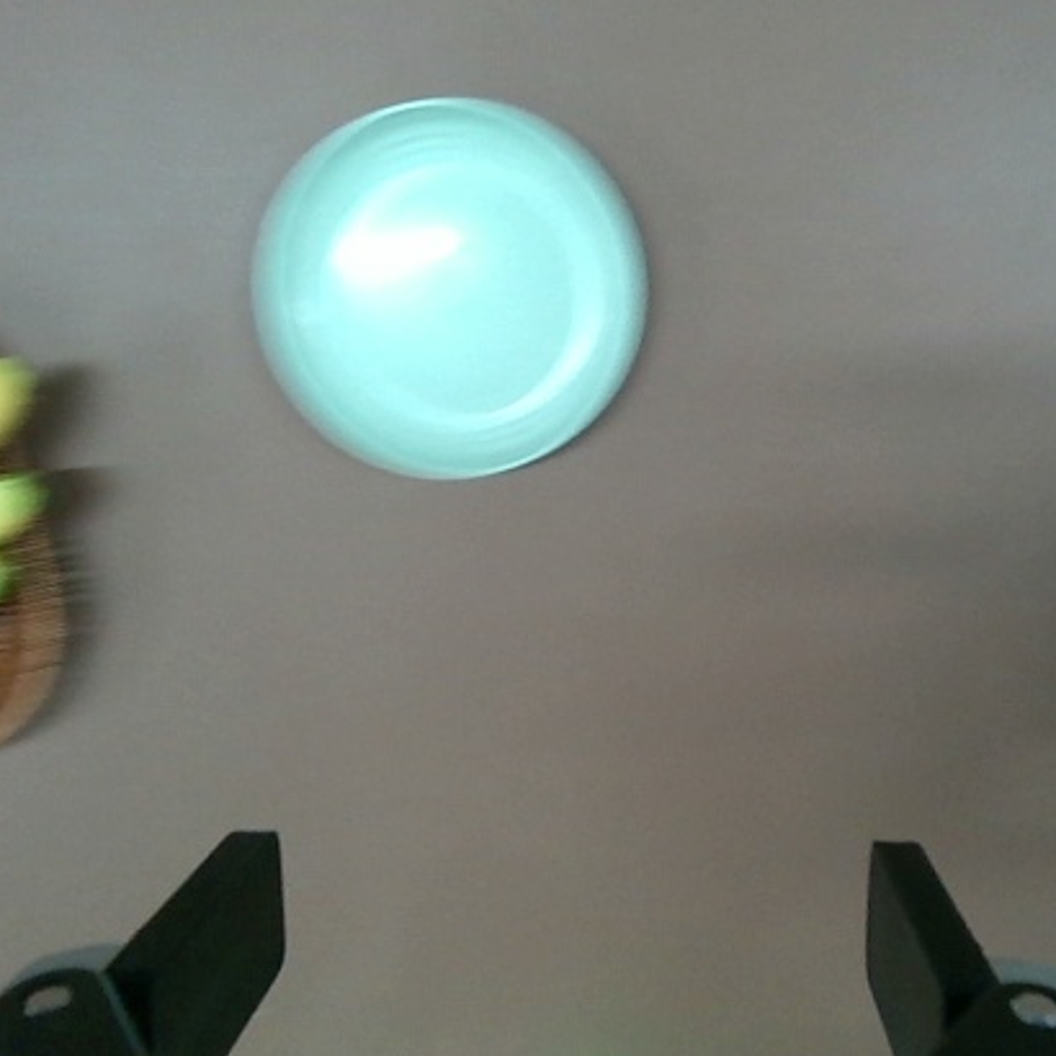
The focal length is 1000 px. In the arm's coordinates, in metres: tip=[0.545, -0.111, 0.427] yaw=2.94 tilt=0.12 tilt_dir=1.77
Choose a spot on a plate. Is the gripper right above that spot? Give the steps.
Plate: pixel (452, 279)
Where the gripper would land: (587, 484)
Error right in the image ≈ -0.071 m
Error up in the image ≈ 0.118 m
Image right, in the arm's axes = (cos(yaw), sin(yaw)) = (cos(2.94), sin(2.94)) = (-0.980, 0.200)
Image up, in the arm's axes = (-sin(yaw), cos(yaw)) = (-0.200, -0.980)
Move = error right · image right + error up · image up = -0.071 · (-0.980, 0.200) + 0.118 · (-0.200, -0.980) = (0.046, -0.130) m
New position = tip + move = (0.545, -0.111) + (0.046, -0.130) = (0.591, -0.241) m
Distance to move = √(0.046² + (-0.130)²) = 0.138 m
Lined up (within 0.02 m)? 0.138 ≥ 0.02, so no
